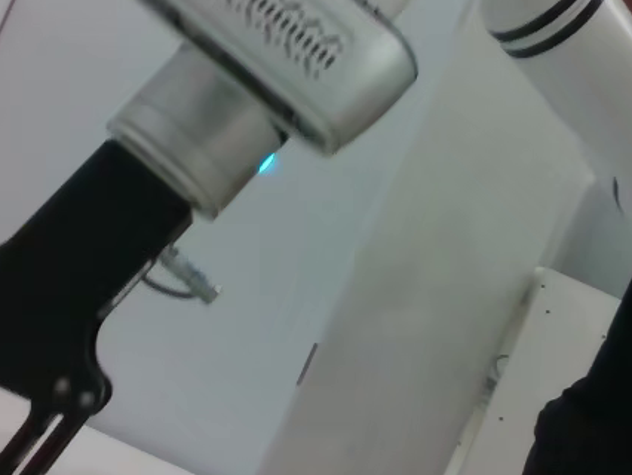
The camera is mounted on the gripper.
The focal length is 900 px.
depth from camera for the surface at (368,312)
about 176.7 centimetres

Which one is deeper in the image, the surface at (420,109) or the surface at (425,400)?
the surface at (425,400)

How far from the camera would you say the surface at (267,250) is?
about 83.6 centimetres

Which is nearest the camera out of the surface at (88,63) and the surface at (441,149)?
the surface at (88,63)

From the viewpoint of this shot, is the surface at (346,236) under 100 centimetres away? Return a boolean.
true

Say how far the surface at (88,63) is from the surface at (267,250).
about 23.6 centimetres

